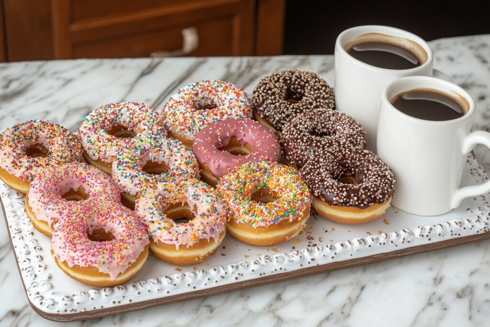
Ignore everything else; how wide is the white frosted donut at (185, 233)? (in millimeters) Answer in a sentence. The estimated width of the white frosted donut at (185, 233) is 80 mm.
What would you say the width of the chocolate frosted donut at (349, 185) is? (in millimeters) Answer in a sentence. The chocolate frosted donut at (349, 185) is approximately 83 mm in width.
Can I get the width of the donut at (100, 244)? (in millimeters) Answer in a sentence. To fit around the donut at (100, 244), the fingers should spread 82 mm.
Which is the closer of the two, the donut at (100, 244) or the coffee mug at (373, 78)? Answer in a sentence. Comparing how far the donut at (100, 244) and the coffee mug at (373, 78) are from the camera, the nearer is the donut.
